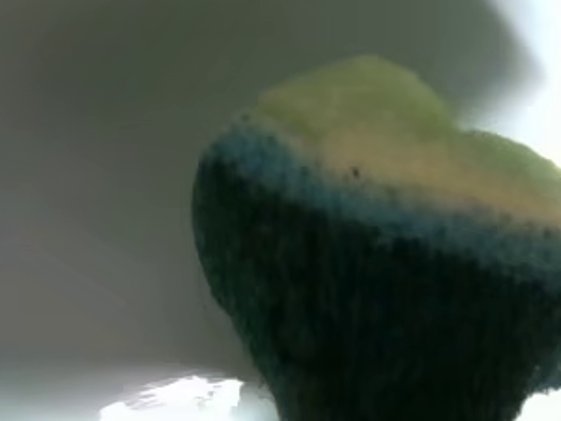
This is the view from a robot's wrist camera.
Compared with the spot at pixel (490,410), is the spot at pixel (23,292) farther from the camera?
yep
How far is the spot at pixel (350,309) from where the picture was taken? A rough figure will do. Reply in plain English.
About 0.07 metres from the camera.
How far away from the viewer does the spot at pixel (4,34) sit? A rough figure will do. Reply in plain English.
0.08 metres, roughly.
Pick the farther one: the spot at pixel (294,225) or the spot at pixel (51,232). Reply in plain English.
The more distant is the spot at pixel (51,232).
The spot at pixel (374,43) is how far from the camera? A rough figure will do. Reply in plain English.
It's 0.09 metres away.
